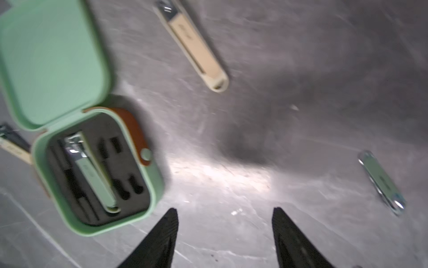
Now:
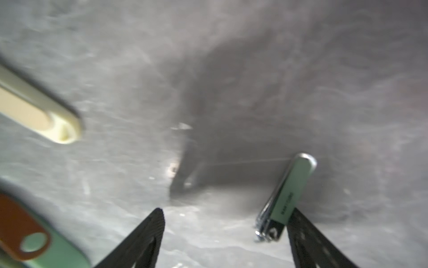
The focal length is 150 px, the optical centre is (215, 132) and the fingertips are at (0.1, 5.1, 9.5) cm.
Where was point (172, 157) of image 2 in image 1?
[278, 125]
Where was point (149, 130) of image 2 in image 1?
[270, 103]
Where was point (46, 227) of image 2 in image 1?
[150, 148]
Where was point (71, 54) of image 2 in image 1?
[246, 42]
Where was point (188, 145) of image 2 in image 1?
[292, 120]
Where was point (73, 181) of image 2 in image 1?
[193, 120]
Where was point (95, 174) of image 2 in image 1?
[214, 119]
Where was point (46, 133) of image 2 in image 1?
[208, 80]
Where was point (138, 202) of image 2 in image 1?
[236, 149]
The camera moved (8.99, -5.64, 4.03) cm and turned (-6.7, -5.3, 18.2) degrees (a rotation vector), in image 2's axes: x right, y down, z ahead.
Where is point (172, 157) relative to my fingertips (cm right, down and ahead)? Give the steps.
Same point in image 1: (278, 125)
Lens distortion: small
Without the rotation = (278, 125) rotated by (6.7, 5.3, -18.2) degrees = (288, 84)
Shift in x = 288 - 172 = 116 px
Pixels from centre = 288 - 215 = 73 px
Depth = (focal length · move right - pixels from centre · move ahead) / shift = (150 · 8.99 - 73 · 4.03) / 116 = (1348.5 - 294.19) / 116 = 1054.31 / 116 = 9.1 cm
Right of the camera = (x - centre x) · depth / focal length = (172 - 215) · 9.1 / 150 = -2.6 cm
Down from the camera = (y - centre y) · depth / focal length = (157 - 132) · 9.1 / 150 = 1.5 cm
From the fingertips = (right, down, depth) - fingertips = (-2.6, 1.5, 9.1) - (0.1, 5.1, 9.5) = (-2.7, -3.6, -0.4) cm
Between the fingers? no
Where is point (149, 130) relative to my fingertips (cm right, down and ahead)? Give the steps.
Same point in image 1: (270, 103)
Lens distortion: small
Without the rotation = (270, 103) rotated by (6.7, 5.3, -18.2) degrees = (273, 64)
Shift in x = 273 - 149 = 124 px
Pixels from centre = 273 - 215 = 58 px
Depth = (focal length · move right - pixels from centre · move ahead) / shift = (150 · 8.99 - 58 · 4.03) / 124 = (1348.5 - 233.74) / 124 = 1114.76 / 124 = 9.0 cm
Right of the camera = (x - centre x) · depth / focal length = (149 - 215) · 9.0 / 150 = -4.0 cm
Down from the camera = (y - centre y) · depth / focal length = (130 - 132) · 9.0 / 150 = -0.1 cm
From the fingertips = (right, down, depth) - fingertips = (-4.0, -0.1, 9.0) - (0.1, 5.1, 9.5) = (-4.1, -5.2, -0.5) cm
Between the fingers? no
